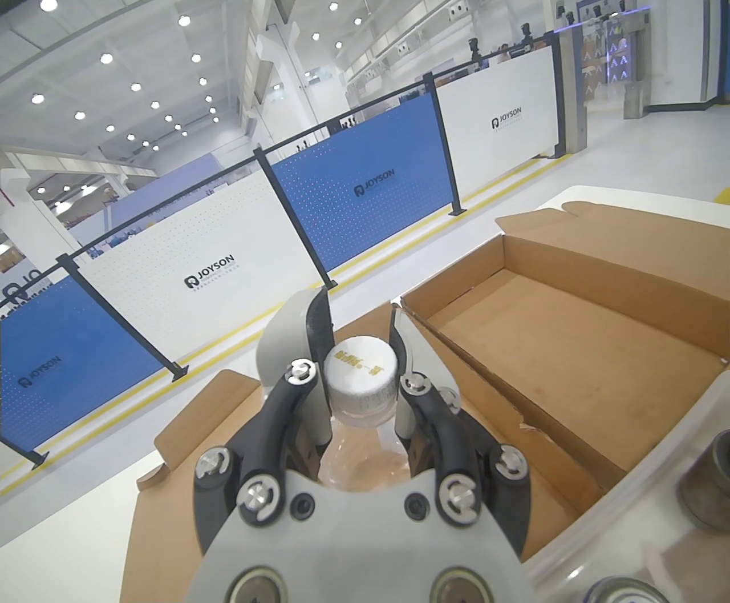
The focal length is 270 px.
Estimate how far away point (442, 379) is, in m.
0.101
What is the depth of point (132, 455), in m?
1.754
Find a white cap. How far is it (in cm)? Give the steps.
Pixel: (360, 370)
Endpoints: (361, 336), (361, 427)
Span in pixels = 427 - 336 = 91 px
True span ~ 4.0 cm
Distance = focal length * true span / span in pixels = 270 * 4.0 / 91 = 11.9 cm
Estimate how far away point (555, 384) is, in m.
0.298
